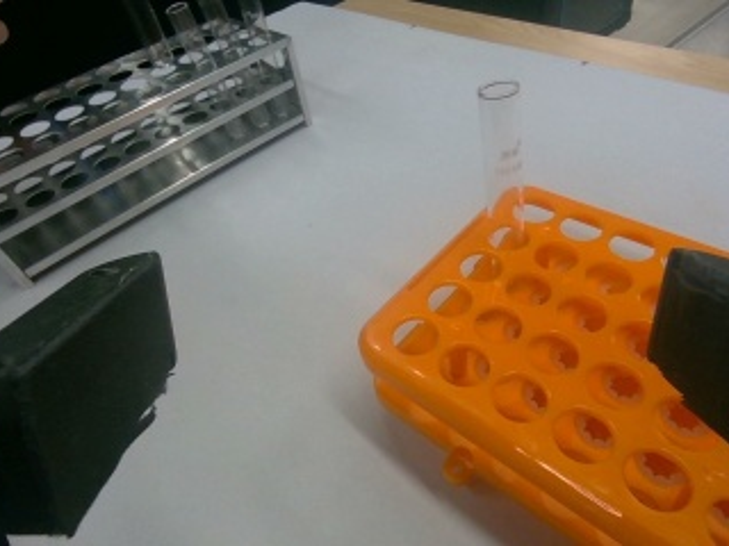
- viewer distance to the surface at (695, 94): 362 millimeters
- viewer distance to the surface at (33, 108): 341 millimeters
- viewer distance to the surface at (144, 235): 345 millimeters
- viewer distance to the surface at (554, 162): 331 millimeters
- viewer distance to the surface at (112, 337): 71 millimeters
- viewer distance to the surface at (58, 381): 61 millimeters
